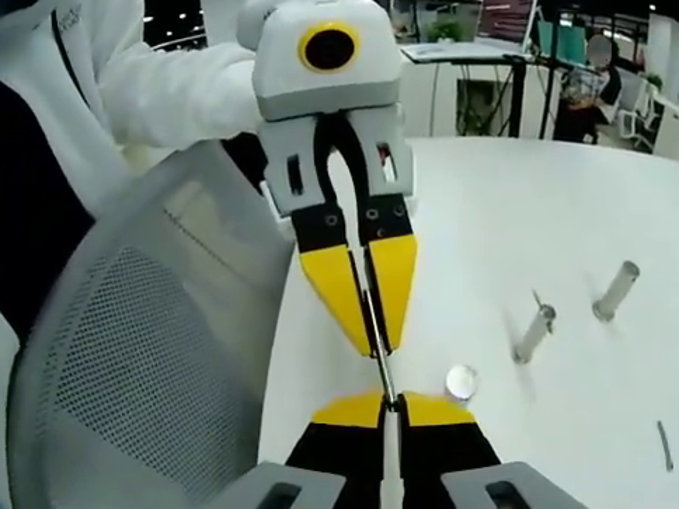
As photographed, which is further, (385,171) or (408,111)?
(408,111)

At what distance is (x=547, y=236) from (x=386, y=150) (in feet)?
0.874

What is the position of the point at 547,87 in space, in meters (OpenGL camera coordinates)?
(1.202, 1.028, -1.264)

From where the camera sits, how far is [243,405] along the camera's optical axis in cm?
23.6

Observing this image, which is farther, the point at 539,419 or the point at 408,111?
the point at 408,111

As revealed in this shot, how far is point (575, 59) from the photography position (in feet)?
3.276

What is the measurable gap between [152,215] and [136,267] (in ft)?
0.164

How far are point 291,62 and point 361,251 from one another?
9.01 inches

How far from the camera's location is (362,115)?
0.149m

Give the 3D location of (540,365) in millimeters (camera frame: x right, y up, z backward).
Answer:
(158, -89, -188)

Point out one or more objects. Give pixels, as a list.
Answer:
- cotter pin (383,368)

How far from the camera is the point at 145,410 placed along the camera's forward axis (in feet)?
0.527

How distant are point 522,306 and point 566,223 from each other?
164 millimetres

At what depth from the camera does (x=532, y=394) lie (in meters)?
0.173

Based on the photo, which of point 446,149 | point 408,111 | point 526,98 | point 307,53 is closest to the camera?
point 307,53

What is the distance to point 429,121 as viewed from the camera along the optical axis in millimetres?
1858

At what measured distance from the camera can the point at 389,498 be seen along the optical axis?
0.474ft

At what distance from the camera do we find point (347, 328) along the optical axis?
0.112 meters
